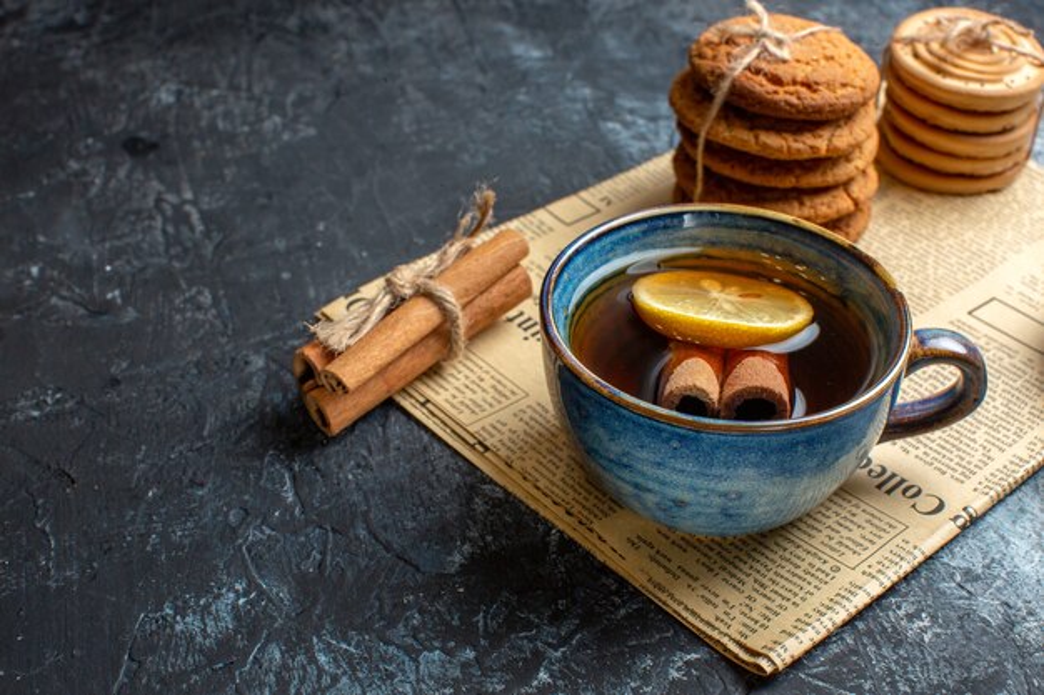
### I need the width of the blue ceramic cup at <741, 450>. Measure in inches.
approx. 3.6 inches

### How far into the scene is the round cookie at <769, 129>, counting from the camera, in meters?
approx. 0.626 meters

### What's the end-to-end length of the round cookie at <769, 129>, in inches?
approx. 2.6 inches

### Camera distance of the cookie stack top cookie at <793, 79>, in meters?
approx. 0.620 meters

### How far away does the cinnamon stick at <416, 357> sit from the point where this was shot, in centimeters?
approx. 59.5 centimeters

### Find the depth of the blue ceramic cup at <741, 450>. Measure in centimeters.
approx. 49.8 centimeters

